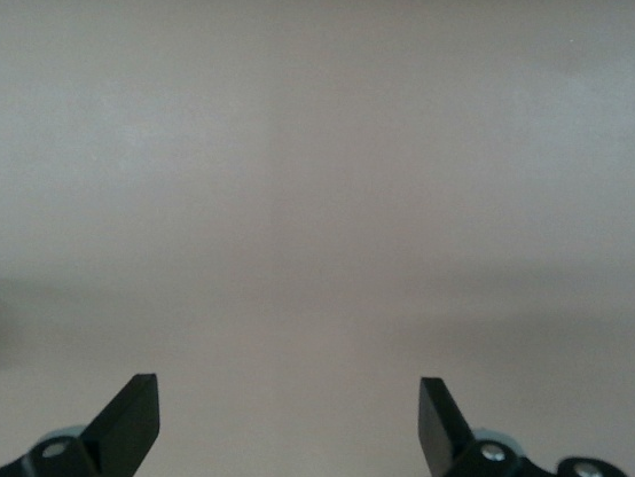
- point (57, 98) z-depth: 529 mm
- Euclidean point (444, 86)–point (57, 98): 464 mm
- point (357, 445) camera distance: 582 mm
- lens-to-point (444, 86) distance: 519 mm
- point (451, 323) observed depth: 558 mm
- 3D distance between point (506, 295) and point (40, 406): 614 mm
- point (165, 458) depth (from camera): 589 mm
